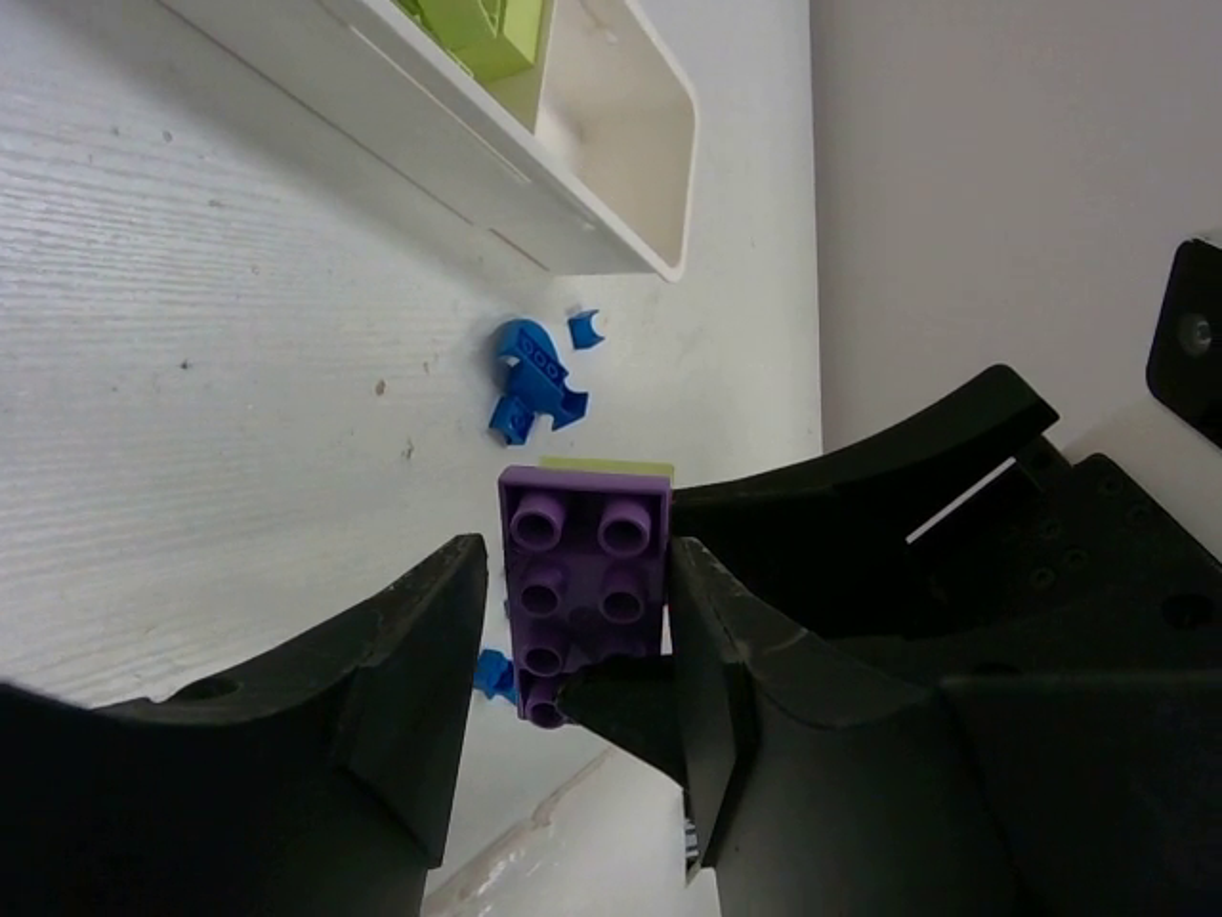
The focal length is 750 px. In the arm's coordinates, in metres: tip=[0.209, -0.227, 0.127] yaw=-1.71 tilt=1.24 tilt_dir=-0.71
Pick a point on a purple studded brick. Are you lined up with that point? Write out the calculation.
Purple studded brick: at (585, 574)
Where the gripper would land, going straight down: (585, 550)
Gap right in the picture: about -0.002 m
Gap up in the picture: about -0.004 m
Picture right, in the arm's axes = (cos(yaw), sin(yaw)) = (cos(-1.71), sin(-1.71)) = (-0.139, -0.990)
Picture up, in the arm's axes = (-sin(yaw), cos(yaw)) = (0.990, -0.139)
Move = gap right * picture right + gap up * picture up = -0.002 * (-0.139, -0.990) + (-0.004) * (0.990, -0.139) = (-0.004, 0.003) m
Target = tip + move = (0.209, -0.227) + (-0.004, 0.003) = (0.205, -0.224) m
Length of the move = sqrt((-0.004)^2 + 0.003^2) = 0.005 m
Lined up (within 0.02 m)? 0.005 < 0.02, so yes
